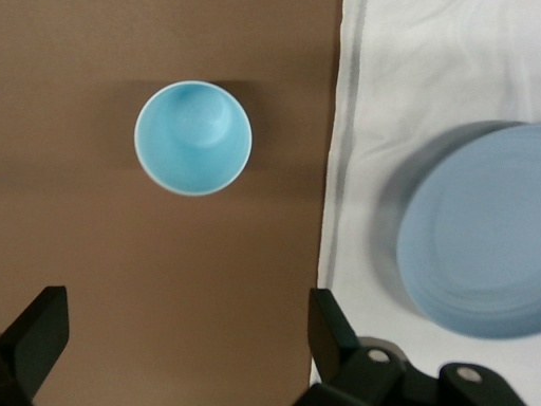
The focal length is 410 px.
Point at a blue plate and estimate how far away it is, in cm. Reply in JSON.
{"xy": [474, 226], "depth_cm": 35.6}
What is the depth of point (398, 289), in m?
0.381
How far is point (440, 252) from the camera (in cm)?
36.2
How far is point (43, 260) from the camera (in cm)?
38.6
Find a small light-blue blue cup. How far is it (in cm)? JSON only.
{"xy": [192, 126], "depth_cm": 34.6}
